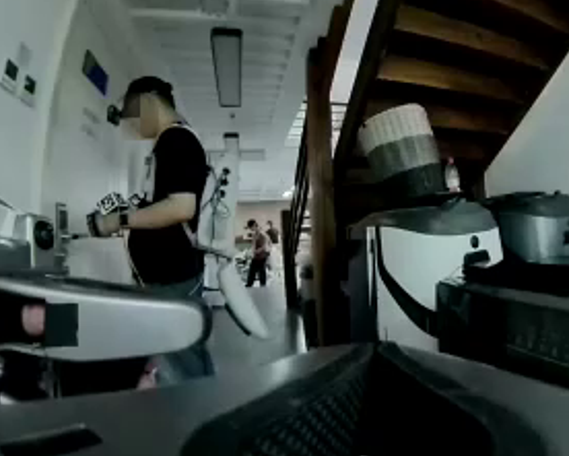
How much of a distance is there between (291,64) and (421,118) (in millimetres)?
1780

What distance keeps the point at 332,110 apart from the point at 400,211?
1.332 m

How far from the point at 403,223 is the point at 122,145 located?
5.502ft

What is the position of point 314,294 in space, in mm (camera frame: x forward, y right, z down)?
(2296, 206, 484)

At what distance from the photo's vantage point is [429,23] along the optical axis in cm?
120.8

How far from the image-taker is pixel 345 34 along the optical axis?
1662 millimetres

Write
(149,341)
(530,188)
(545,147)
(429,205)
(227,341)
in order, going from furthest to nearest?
1. (227,341)
2. (530,188)
3. (545,147)
4. (429,205)
5. (149,341)

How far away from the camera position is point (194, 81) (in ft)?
9.928

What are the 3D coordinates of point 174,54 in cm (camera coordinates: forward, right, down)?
(249.9, -100.7, -142.1)

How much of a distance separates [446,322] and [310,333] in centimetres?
183.6

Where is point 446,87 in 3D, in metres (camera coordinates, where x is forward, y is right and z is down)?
(1.459, 0.866, -0.787)

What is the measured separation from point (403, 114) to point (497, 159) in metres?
1.277

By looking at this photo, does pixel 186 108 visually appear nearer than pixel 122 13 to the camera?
No

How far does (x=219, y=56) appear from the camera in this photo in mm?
2068

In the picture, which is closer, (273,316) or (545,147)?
(545,147)

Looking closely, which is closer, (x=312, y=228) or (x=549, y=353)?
(x=549, y=353)

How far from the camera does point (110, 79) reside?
5.281 ft

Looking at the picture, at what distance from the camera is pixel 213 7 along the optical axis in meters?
1.661

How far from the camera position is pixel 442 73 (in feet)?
4.744

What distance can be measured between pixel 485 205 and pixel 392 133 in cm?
72.5

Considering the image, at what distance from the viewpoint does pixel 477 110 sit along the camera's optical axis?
170.1 cm

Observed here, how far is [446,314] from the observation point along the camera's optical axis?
0.729 meters

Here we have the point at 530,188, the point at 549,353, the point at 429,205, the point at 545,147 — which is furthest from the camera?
the point at 530,188
